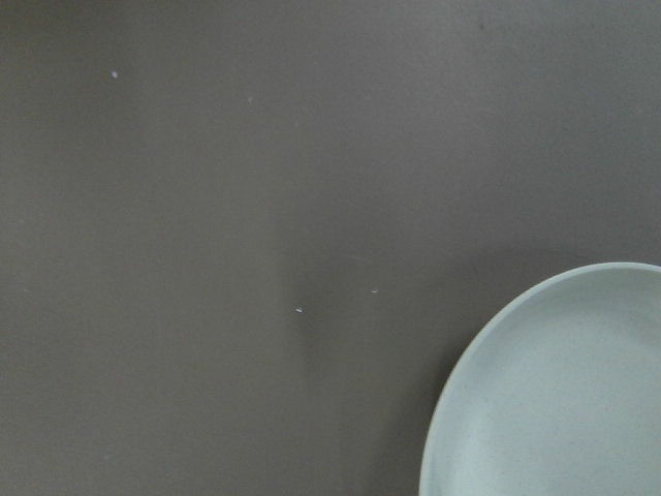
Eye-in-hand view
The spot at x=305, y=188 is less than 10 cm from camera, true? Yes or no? no
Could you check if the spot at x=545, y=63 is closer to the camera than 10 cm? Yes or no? no
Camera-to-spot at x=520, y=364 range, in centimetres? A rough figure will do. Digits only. 23
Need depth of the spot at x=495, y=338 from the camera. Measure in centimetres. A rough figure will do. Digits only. 21
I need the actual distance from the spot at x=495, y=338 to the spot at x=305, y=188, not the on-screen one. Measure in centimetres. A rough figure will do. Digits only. 11
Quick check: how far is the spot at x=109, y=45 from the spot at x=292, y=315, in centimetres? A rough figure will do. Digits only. 15
